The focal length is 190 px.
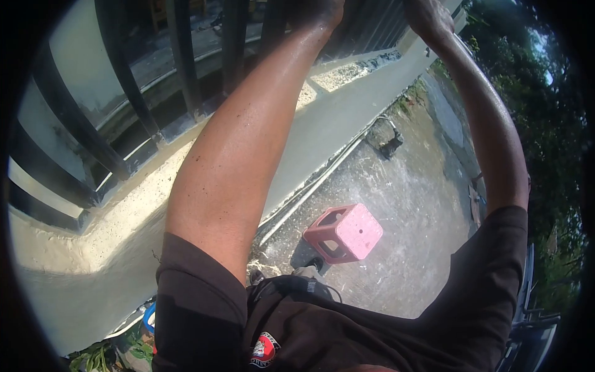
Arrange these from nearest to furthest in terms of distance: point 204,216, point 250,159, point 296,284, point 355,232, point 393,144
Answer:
point 204,216
point 250,159
point 296,284
point 355,232
point 393,144

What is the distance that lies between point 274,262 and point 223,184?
54.46 inches

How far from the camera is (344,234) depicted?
3.575 ft

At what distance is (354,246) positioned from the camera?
1.093m

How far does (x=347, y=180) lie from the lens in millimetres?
1780

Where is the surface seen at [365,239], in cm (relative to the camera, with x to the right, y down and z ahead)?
(43.3, 33.6, 113.3)

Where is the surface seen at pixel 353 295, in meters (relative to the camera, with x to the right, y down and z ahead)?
(0.489, 0.972, 1.450)

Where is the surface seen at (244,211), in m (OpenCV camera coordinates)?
(-0.041, 0.020, 0.144)

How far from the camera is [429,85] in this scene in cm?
294.7

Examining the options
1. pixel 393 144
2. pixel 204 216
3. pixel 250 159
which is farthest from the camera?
pixel 393 144

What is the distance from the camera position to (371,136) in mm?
2039

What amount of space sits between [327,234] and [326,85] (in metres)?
0.959

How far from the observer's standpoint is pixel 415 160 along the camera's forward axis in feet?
7.142

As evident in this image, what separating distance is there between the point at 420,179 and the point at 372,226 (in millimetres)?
1491

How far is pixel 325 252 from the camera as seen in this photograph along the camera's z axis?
4.789 feet

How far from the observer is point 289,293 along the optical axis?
0.430m

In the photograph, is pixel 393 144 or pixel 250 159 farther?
pixel 393 144

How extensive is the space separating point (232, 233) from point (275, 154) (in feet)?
0.245

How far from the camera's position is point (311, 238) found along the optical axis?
1.385 m

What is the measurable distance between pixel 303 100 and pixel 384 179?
5.921 feet

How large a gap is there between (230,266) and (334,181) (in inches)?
65.38
